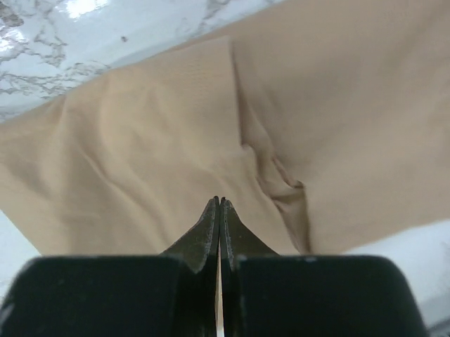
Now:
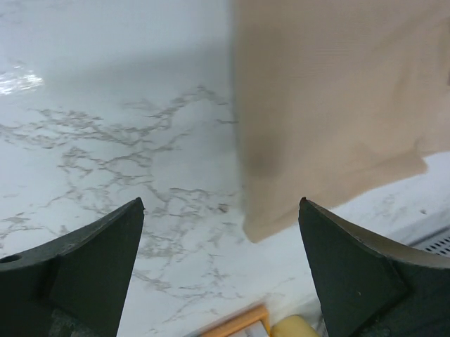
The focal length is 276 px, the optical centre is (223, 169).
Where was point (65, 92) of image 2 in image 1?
out of view
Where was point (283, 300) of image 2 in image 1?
out of view
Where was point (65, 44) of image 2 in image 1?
out of view
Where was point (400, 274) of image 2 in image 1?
on the gripper
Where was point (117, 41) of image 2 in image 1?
out of view
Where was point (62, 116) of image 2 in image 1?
out of view
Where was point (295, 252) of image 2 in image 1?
out of view
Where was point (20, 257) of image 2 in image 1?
on the gripper
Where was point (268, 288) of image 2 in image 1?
out of view
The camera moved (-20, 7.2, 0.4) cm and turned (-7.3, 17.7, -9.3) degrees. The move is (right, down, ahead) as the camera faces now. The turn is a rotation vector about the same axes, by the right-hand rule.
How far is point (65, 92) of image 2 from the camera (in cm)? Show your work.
Same point in image 1: out of view, so can't triangulate
Depth by eye ≈ 14.6 cm
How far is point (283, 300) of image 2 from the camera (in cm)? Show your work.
Same point in image 1: out of view, so can't triangulate
Depth by eye ≈ 36.2 cm
